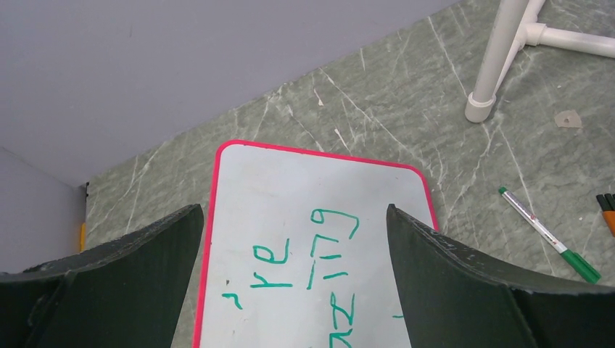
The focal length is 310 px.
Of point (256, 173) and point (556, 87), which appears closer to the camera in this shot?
point (256, 173)

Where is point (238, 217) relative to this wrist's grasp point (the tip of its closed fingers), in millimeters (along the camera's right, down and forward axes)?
(-64, 25, 173)

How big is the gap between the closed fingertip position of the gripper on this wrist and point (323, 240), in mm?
199

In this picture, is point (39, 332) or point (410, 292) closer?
point (39, 332)

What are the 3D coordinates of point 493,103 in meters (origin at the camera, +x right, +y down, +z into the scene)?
(0.273, -0.106, 0.454)

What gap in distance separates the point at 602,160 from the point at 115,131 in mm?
784

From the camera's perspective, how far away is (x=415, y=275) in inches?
4.23

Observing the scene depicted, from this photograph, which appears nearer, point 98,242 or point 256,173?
point 256,173

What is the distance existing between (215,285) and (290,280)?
7.2cm

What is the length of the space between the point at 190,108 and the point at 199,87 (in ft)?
0.172

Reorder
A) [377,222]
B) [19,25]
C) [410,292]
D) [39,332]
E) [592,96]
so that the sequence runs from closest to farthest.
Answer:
[39,332]
[410,292]
[377,222]
[19,25]
[592,96]

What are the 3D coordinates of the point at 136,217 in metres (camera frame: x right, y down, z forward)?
(-0.312, 0.077, 0.570)

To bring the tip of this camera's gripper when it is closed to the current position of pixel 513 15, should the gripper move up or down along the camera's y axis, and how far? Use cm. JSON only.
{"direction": "up", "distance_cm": 18.7}

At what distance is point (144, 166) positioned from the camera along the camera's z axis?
24.76 inches

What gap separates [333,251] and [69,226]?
0.561 meters

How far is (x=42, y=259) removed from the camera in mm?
522

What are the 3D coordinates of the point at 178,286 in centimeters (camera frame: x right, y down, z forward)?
(-5.0, 4.3, 12.1)

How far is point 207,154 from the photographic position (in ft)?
1.971

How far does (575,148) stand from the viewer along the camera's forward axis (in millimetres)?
429

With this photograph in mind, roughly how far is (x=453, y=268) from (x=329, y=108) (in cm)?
52.0

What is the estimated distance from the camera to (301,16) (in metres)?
0.543

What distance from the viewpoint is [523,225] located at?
399 mm

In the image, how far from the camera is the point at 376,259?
0.349 metres

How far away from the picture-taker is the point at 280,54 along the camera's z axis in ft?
1.928

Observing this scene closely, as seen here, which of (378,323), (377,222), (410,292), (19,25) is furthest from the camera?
(19,25)

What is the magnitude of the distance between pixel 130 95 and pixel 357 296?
0.505 meters

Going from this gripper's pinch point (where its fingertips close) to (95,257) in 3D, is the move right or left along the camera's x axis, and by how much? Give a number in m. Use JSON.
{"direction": "left", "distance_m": 0.051}
